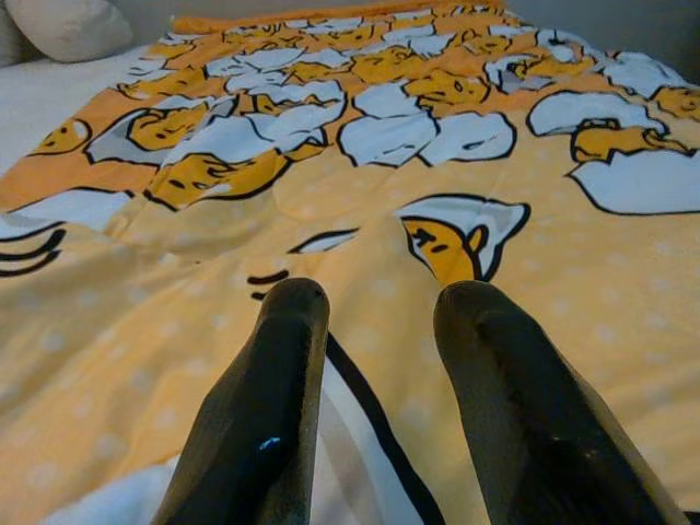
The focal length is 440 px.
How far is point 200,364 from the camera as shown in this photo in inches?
8.56

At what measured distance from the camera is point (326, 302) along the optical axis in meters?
0.102

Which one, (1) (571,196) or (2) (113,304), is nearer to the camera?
(2) (113,304)

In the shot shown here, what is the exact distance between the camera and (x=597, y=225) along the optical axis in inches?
12.07

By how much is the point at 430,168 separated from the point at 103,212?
29.1cm

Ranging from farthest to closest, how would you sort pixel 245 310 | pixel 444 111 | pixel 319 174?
pixel 444 111 > pixel 319 174 > pixel 245 310

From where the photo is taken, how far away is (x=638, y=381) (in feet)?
0.690

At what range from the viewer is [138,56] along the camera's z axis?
3.042 ft

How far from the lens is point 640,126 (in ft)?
1.390

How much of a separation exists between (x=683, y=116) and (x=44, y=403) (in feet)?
1.871

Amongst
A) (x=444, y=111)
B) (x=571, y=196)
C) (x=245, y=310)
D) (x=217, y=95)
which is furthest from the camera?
(x=217, y=95)

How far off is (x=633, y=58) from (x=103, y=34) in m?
0.985

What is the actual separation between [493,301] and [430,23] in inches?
37.86

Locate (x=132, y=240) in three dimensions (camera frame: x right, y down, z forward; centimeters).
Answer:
(-15.9, -1.4, 32.4)

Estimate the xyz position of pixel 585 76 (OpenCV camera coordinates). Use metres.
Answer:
(0.297, -0.231, 0.553)

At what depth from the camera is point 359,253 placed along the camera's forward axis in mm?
197

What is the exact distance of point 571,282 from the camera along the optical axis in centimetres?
26.5

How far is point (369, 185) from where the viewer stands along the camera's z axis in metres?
0.384

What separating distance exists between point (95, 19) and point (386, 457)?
1.094 m

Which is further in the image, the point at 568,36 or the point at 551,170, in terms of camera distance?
the point at 568,36

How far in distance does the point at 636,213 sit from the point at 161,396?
32.5 cm

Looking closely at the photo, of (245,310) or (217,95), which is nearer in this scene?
(245,310)

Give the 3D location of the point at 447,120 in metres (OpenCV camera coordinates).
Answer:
(0.108, -0.152, 0.484)
